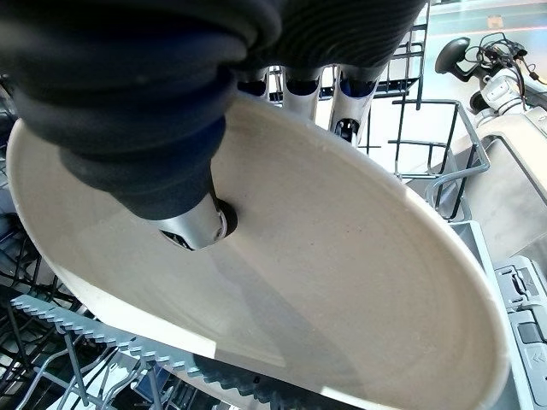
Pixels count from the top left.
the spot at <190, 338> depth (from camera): 0.207 m
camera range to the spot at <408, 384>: 0.134 m
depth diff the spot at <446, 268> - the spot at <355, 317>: -0.044 m
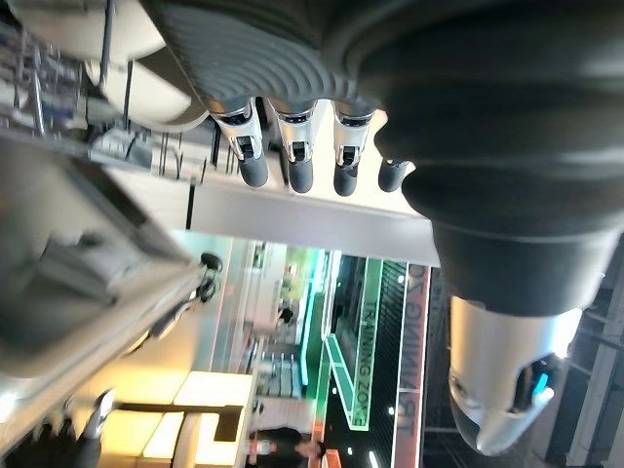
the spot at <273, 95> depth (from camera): 0.089 m
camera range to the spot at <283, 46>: 0.065 m
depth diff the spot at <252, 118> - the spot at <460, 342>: 0.050 m
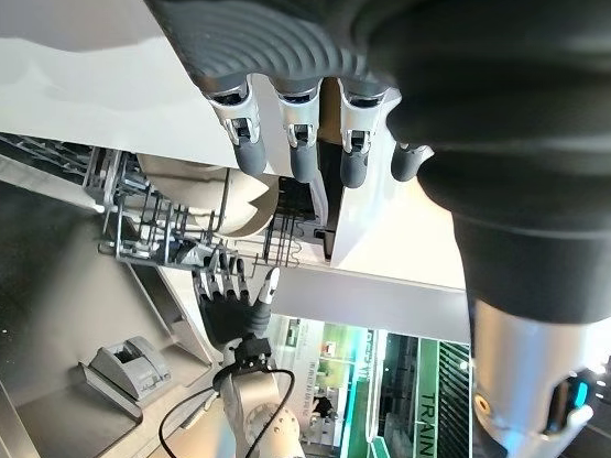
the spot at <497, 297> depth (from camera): 0.066 m
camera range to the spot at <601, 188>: 0.046 m
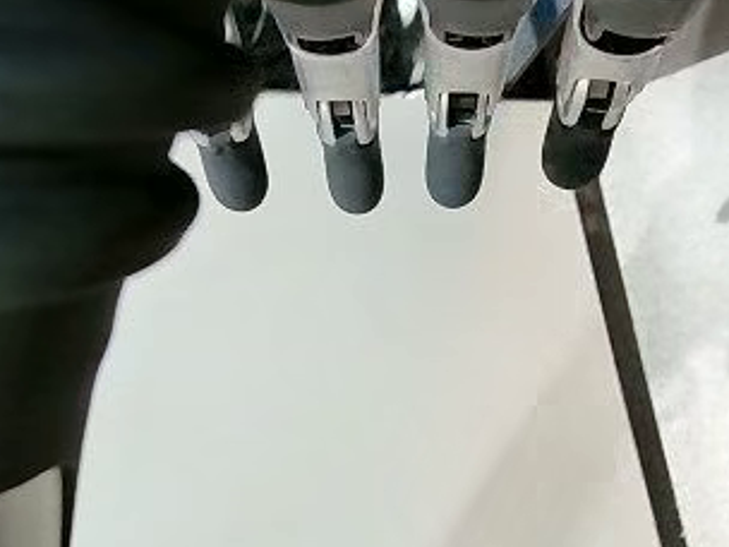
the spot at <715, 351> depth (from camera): 0.661 m
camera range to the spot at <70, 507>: 0.072 m
